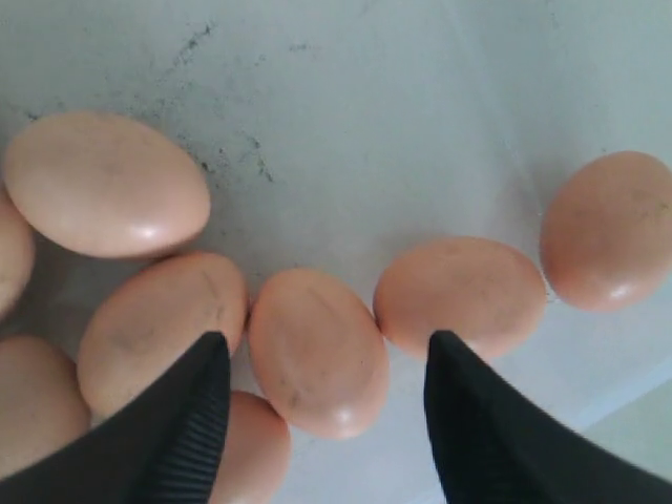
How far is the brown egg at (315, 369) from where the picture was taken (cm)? Roughly 15.7 cm from the viewpoint.
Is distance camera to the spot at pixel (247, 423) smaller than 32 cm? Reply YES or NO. YES
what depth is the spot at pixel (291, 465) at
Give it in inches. Looks like 7.7 in.
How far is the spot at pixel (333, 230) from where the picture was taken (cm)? Depth: 19.5 cm.
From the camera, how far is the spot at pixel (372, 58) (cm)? About 19.7 cm from the camera.
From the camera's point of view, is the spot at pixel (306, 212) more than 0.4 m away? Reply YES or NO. NO
